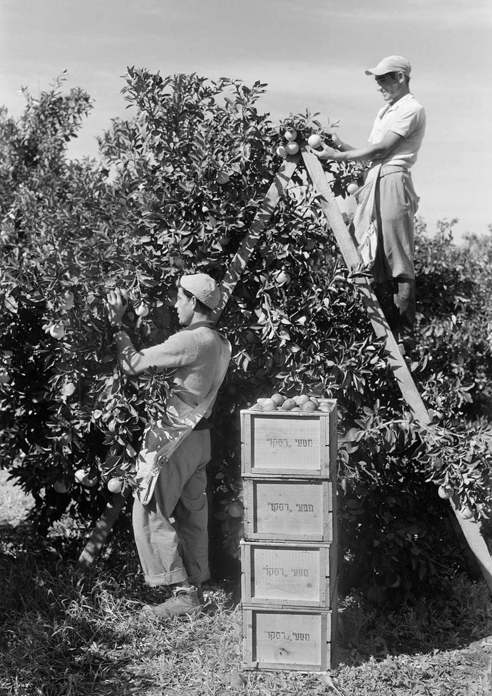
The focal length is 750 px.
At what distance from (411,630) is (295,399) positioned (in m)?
1.32

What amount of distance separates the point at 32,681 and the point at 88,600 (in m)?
0.70

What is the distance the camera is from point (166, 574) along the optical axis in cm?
357

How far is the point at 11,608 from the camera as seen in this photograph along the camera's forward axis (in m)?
3.77

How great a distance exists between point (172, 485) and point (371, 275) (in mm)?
1441

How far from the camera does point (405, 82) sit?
3.84m

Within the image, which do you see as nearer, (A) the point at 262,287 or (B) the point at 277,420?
(B) the point at 277,420

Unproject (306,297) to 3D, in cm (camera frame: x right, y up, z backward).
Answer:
(31, 26, -382)

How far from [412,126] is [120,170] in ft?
7.03

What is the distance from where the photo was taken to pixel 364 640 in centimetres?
352

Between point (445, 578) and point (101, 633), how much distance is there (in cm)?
177

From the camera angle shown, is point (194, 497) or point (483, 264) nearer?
point (194, 497)

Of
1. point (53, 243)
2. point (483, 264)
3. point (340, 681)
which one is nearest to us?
point (340, 681)

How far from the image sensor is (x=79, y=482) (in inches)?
173

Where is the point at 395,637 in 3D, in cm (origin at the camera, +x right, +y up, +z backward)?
(71, -139, -358)

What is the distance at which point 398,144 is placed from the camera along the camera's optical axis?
381 cm

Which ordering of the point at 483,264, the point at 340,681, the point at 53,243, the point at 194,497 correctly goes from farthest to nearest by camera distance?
the point at 483,264 → the point at 53,243 → the point at 194,497 → the point at 340,681

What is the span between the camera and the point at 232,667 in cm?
324

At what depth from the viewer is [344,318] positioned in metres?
3.98

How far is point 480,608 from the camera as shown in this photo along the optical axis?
381 cm

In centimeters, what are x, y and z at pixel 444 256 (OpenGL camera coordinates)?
(196, 91, -741)

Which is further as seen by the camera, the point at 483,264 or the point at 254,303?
the point at 483,264

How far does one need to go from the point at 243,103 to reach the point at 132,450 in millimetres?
1881
